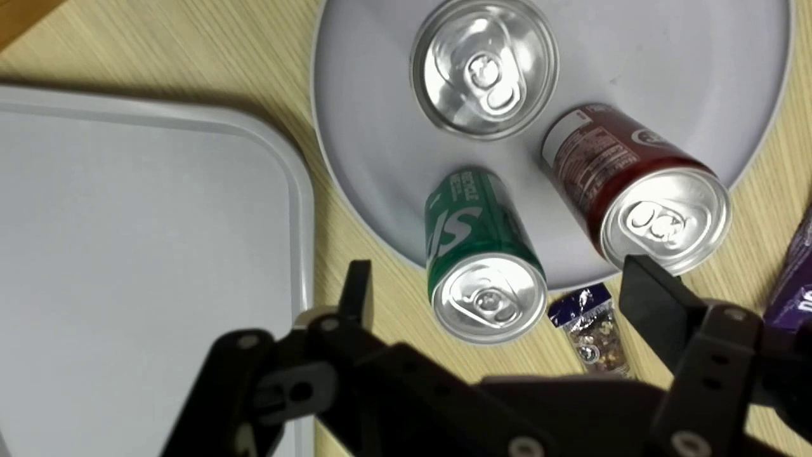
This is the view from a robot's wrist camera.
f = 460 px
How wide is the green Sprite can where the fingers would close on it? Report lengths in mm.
I'd put it at 52mm.
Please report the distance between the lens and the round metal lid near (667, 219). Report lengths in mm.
It's 195mm away.
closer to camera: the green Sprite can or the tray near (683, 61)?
The green Sprite can is nearer.
